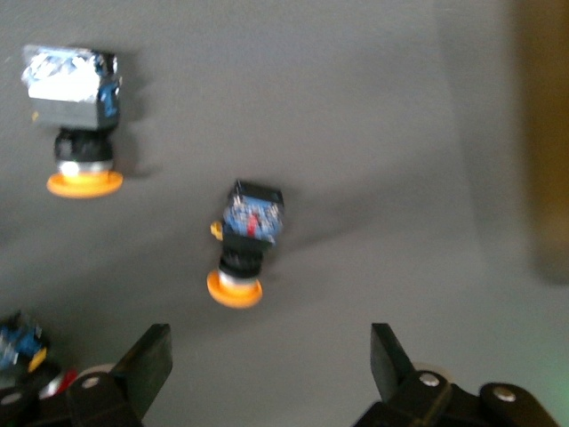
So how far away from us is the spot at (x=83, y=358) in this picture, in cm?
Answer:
approximately 28.4 centimetres
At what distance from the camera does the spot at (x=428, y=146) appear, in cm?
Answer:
approximately 23.1 centimetres
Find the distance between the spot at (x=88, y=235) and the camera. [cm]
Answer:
approximately 23.8 centimetres
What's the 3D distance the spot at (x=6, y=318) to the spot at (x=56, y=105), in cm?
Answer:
approximately 18.4 centimetres
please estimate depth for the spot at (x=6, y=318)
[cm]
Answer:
approximately 26.1 centimetres
